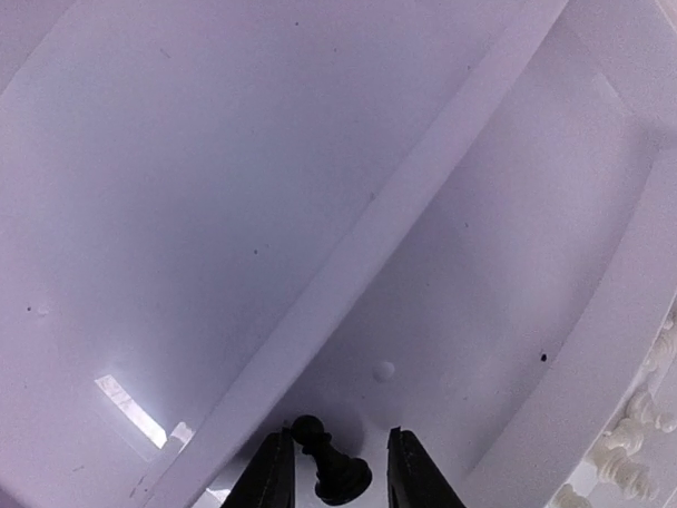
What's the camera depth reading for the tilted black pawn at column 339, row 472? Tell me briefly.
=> Close to 8.9 centimetres.
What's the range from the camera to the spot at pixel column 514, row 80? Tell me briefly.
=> 10.2 centimetres from the camera.
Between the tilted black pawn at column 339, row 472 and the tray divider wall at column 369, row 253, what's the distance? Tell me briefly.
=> Straight line: 5.6 centimetres.
